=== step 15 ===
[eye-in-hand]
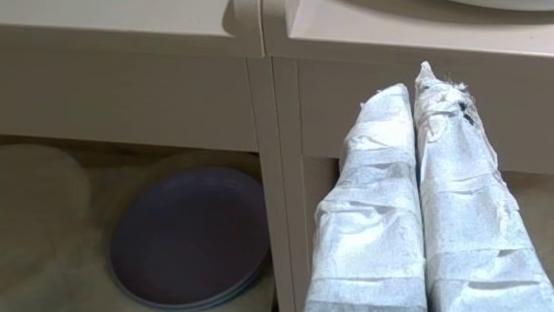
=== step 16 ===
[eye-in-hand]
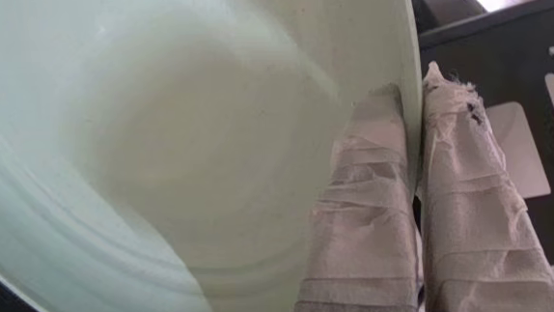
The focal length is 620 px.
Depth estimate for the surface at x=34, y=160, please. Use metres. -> I'd estimate 0.223 m.
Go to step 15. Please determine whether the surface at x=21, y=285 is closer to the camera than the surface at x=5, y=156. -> Yes
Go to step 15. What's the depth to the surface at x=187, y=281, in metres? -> Depth: 0.696 m.
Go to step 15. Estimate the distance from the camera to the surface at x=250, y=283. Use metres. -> About 0.677 m.
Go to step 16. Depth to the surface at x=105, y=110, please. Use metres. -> 0.218 m.
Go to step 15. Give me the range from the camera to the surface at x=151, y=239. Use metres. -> The camera is 0.736 m from the surface at x=151, y=239.
